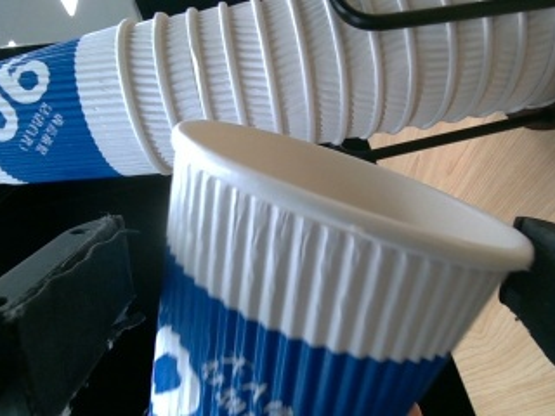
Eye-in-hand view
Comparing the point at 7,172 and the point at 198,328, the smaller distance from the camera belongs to the point at 198,328.
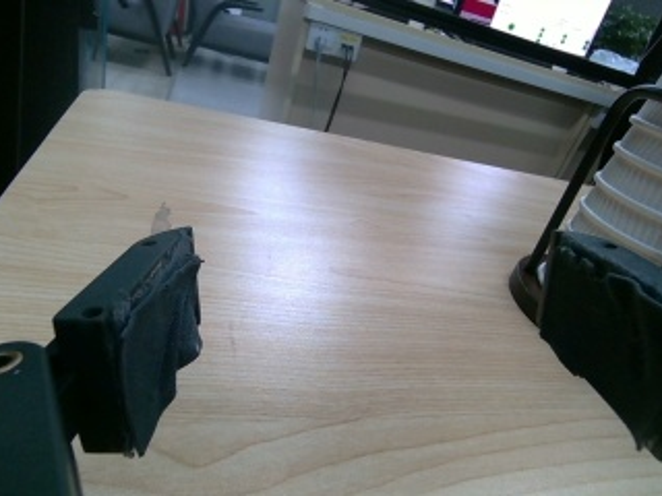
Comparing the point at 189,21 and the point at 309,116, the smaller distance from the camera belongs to the point at 309,116.
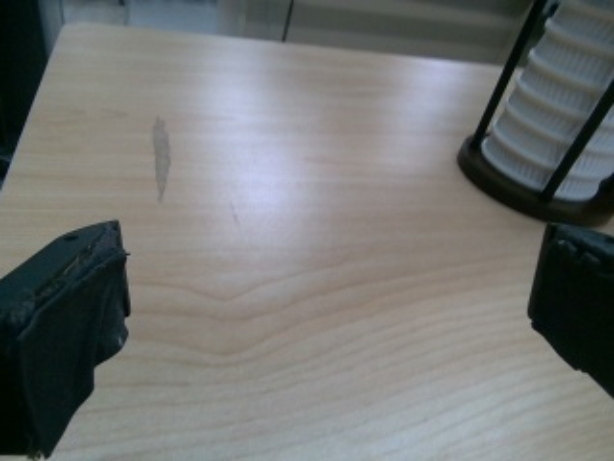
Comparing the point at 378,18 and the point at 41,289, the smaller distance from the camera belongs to the point at 41,289.
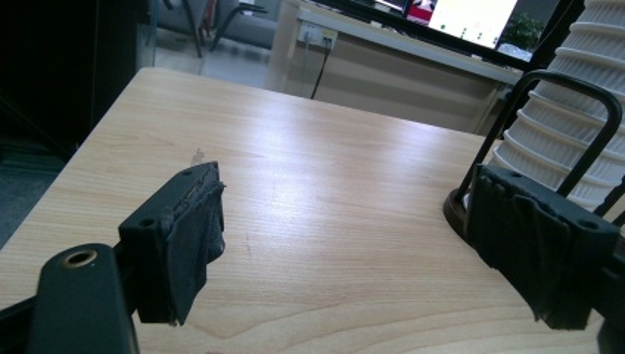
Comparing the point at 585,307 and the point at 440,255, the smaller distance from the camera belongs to the point at 585,307.
